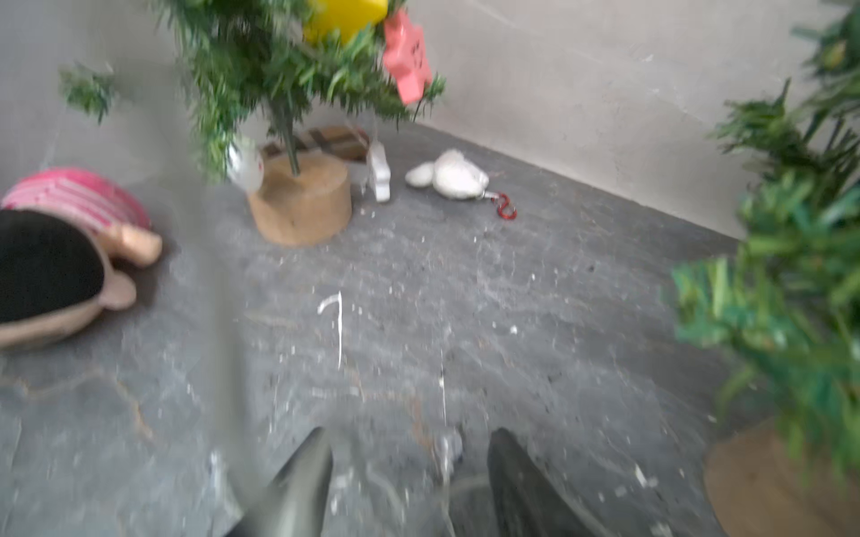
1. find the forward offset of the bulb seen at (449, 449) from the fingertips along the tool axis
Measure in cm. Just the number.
5.8
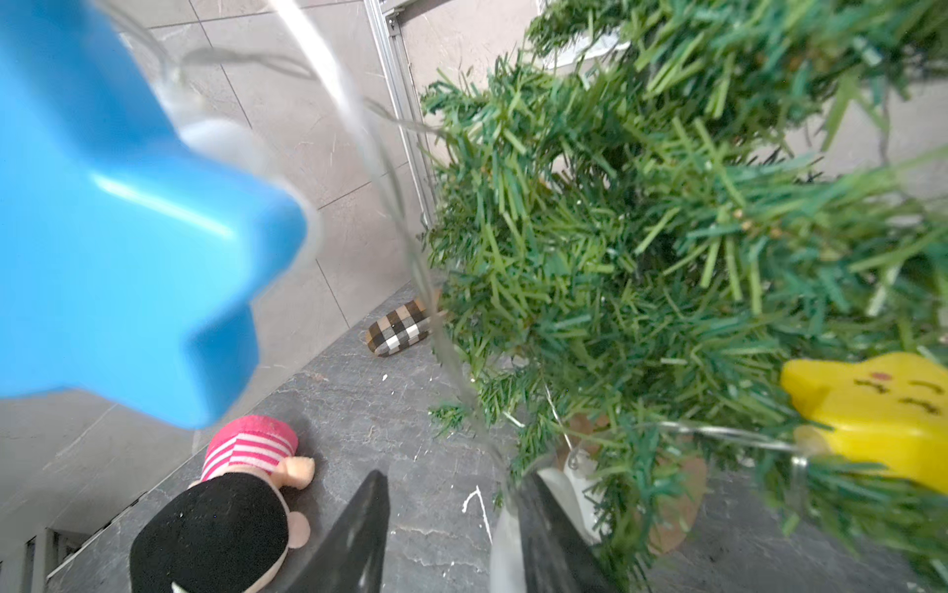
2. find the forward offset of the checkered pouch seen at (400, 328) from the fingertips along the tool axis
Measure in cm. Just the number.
35.1
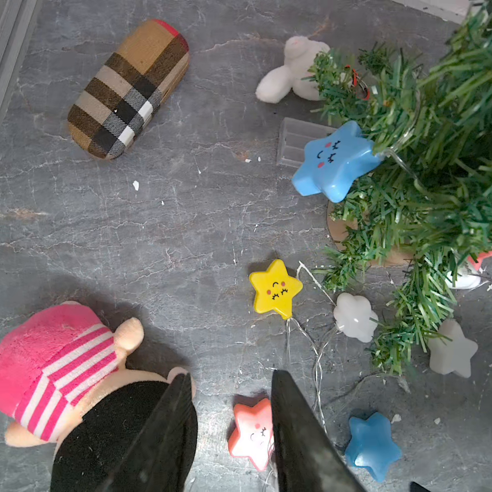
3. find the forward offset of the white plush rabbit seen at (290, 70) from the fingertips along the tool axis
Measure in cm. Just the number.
30.4
